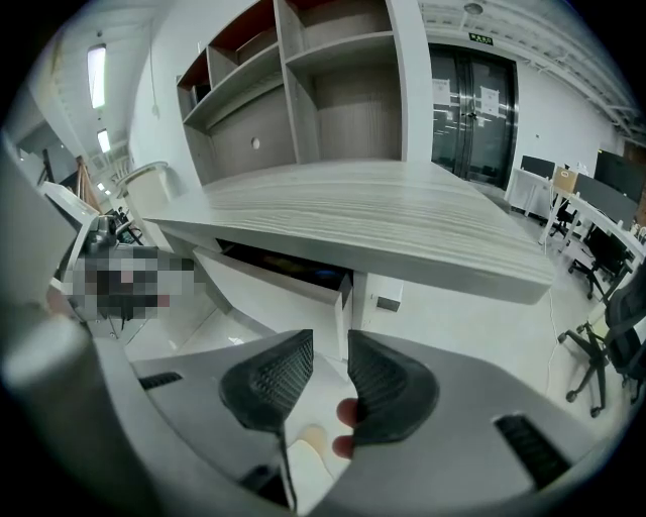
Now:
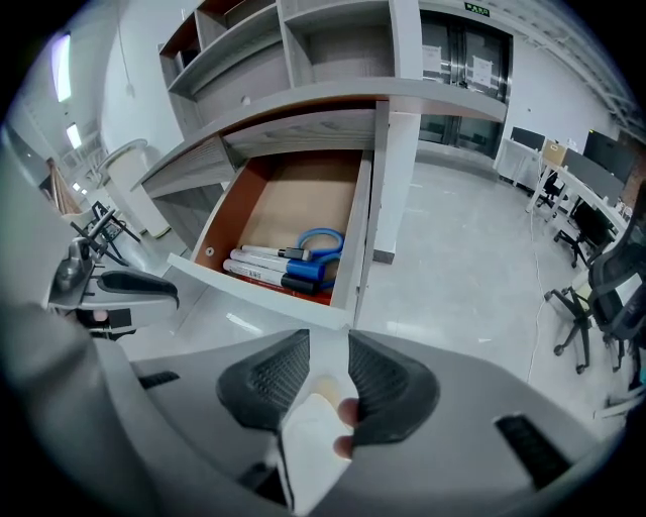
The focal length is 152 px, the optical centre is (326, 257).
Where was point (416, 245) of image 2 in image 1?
[423, 290]
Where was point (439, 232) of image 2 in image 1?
hidden
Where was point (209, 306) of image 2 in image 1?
[209, 335]
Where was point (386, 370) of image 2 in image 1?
on the gripper
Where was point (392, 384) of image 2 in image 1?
on the gripper
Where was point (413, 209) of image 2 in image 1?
hidden
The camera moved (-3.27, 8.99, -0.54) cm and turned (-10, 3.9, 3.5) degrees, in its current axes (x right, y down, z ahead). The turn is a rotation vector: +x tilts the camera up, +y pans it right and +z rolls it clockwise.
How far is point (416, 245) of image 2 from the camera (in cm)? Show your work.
In image 1: (423, 290)
Lens distortion: too large to triangulate
Depth ≈ 88.4 cm
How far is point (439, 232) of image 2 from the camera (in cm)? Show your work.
In image 1: hidden, so can't triangulate
Depth ≈ 93.6 cm
